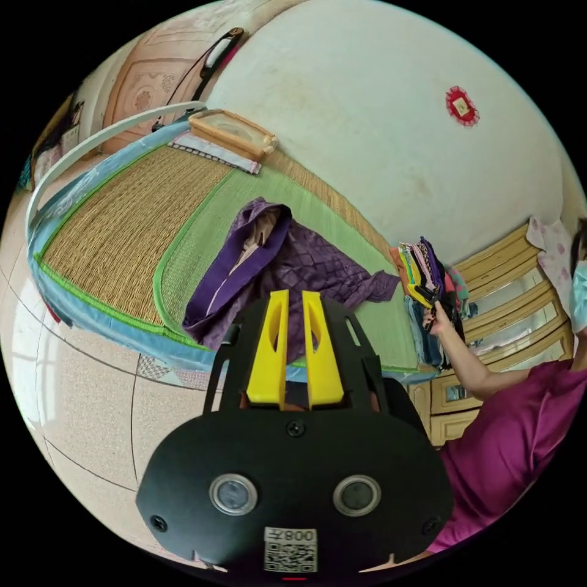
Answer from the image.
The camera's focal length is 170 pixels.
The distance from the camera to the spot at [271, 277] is 0.494 meters.
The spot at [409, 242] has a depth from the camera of 1.582 meters.
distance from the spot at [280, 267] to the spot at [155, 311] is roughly 0.363 meters
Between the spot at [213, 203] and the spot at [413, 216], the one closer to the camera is the spot at [213, 203].
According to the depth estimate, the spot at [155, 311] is 0.288 meters from the camera.
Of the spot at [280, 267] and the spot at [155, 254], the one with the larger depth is the spot at [280, 267].
